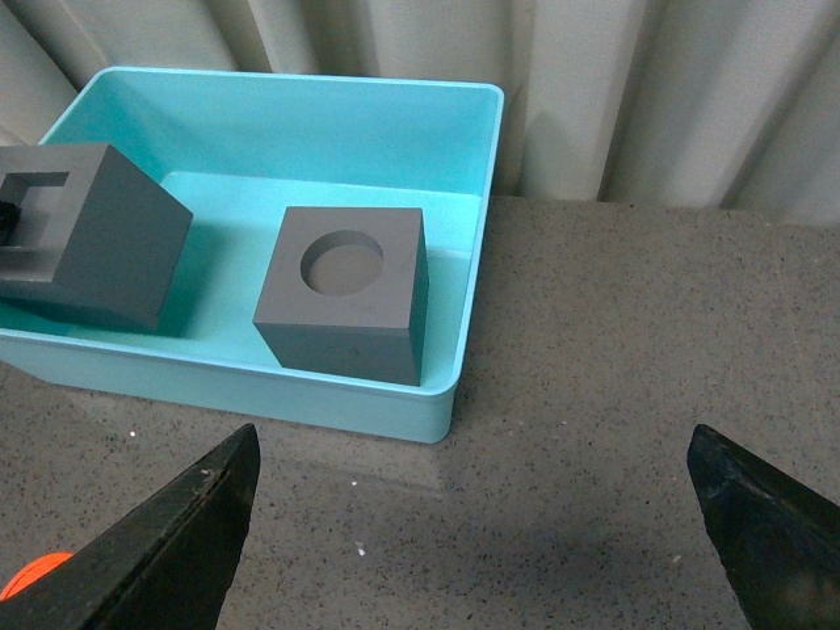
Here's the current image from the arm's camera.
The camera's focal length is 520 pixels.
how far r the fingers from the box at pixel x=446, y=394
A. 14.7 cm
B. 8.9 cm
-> A
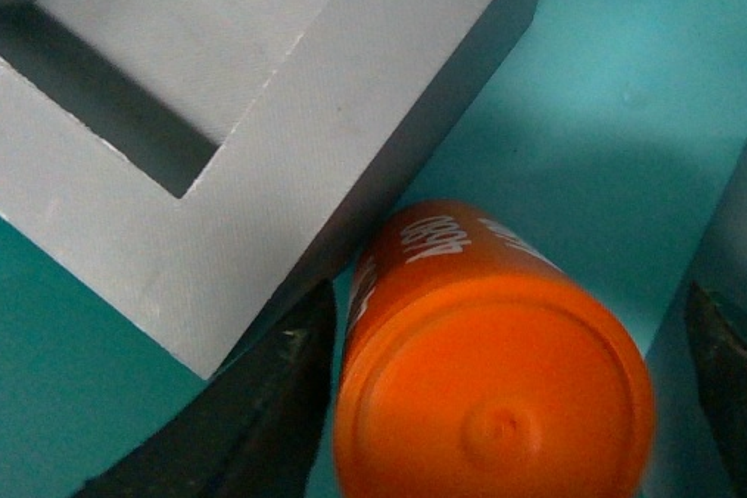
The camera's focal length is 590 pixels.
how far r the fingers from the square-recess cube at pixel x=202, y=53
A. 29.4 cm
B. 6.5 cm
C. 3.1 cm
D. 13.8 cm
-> B
